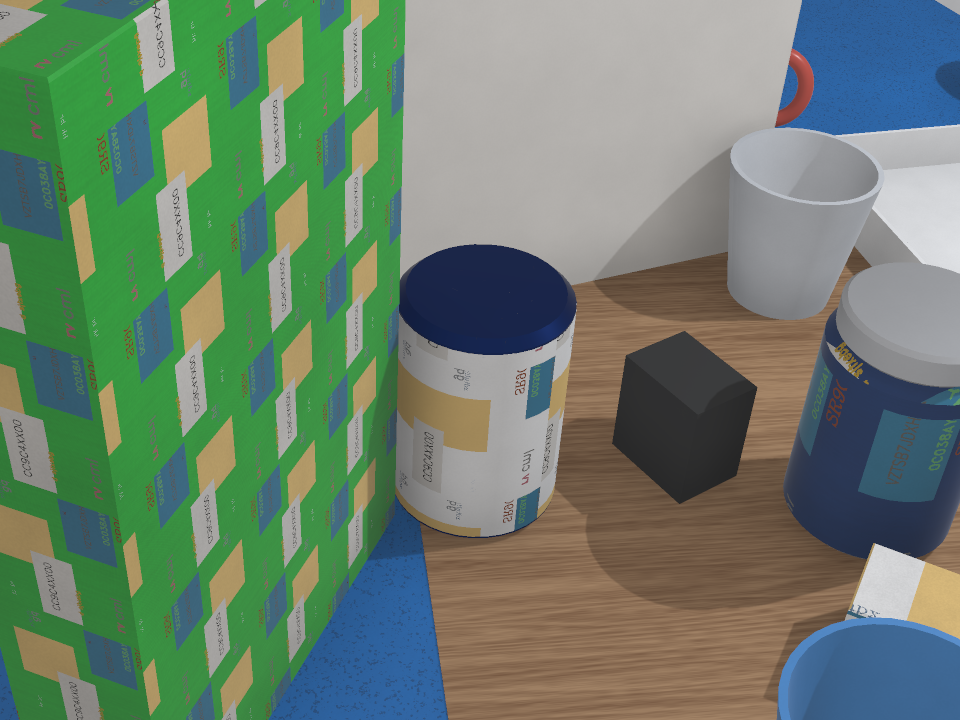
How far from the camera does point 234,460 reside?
408mm

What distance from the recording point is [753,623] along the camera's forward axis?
21.73 inches

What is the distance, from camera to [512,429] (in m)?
0.540

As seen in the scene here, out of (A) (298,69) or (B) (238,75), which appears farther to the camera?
(A) (298,69)

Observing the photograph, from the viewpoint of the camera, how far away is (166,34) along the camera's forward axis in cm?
30.7

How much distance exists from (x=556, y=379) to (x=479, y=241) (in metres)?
0.169

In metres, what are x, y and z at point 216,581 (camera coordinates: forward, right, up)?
(0.419, -0.083, -0.070)

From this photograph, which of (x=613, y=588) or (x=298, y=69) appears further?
(x=613, y=588)

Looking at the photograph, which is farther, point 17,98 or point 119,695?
point 119,695

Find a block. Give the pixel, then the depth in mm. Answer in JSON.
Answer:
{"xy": [683, 415], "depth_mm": 581}

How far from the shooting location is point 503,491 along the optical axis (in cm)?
56.1

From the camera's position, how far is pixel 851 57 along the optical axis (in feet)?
3.253

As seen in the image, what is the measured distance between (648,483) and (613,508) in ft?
0.081

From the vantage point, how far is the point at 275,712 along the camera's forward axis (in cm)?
50.5

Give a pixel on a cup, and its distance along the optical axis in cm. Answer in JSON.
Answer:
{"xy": [790, 233], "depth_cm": 67.9}

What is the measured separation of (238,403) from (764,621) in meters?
0.263

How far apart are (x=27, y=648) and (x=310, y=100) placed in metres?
0.185

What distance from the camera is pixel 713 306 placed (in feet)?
2.391

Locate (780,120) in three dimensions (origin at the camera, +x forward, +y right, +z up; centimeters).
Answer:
(85.6, 19.3, 15.4)
